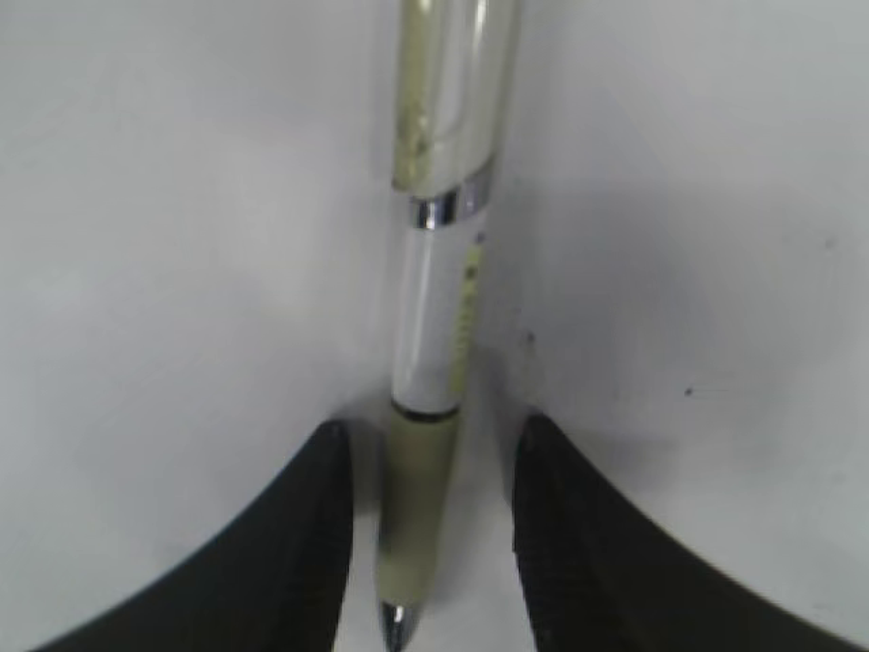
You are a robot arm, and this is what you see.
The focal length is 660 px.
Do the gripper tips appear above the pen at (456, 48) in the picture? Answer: No.
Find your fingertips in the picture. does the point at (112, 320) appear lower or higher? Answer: Higher.
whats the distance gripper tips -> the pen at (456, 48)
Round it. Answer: Approximately 7 centimetres.
